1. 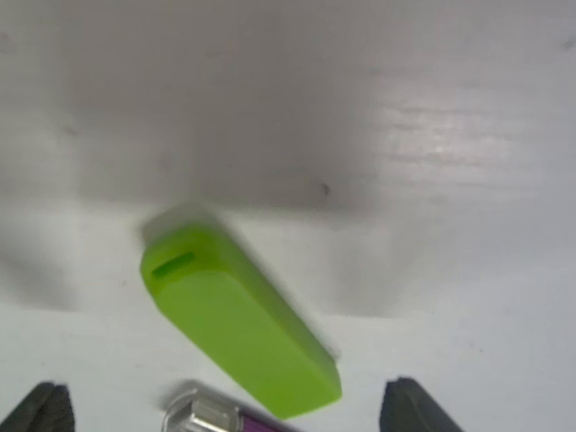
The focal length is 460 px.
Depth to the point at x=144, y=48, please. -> 2.7 inches
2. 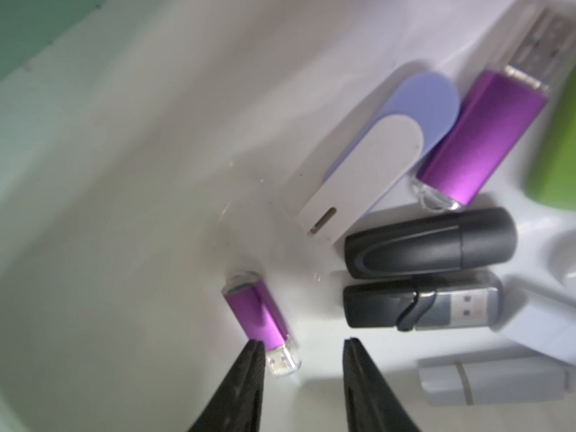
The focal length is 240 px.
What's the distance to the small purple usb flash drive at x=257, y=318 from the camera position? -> 4.6 inches
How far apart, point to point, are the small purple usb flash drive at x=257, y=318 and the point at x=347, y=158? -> 3.1 inches
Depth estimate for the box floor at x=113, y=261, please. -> 5.1 inches
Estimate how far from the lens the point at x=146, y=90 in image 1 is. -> 2.8 inches
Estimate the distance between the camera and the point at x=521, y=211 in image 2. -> 3.0 inches
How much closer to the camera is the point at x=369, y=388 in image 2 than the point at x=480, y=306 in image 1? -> 1.8 inches
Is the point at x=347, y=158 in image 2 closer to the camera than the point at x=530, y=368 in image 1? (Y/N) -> Y
